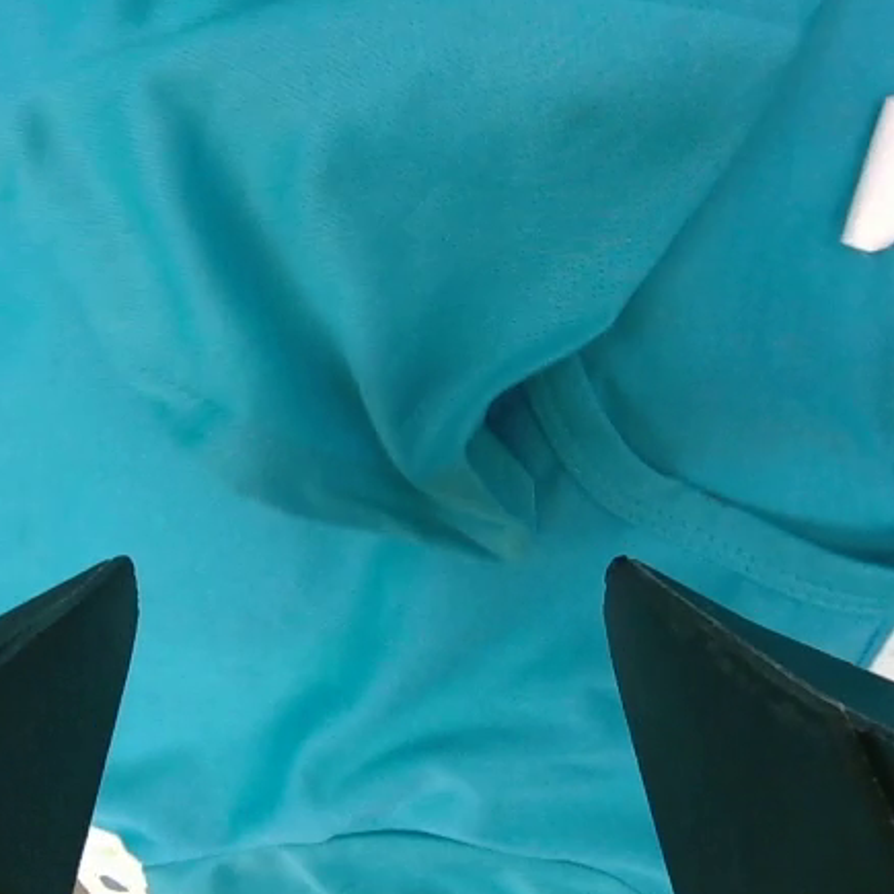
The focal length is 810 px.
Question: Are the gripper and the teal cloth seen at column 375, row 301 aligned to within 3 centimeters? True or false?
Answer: True.

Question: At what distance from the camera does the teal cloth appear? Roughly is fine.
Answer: About 18 centimeters from the camera.

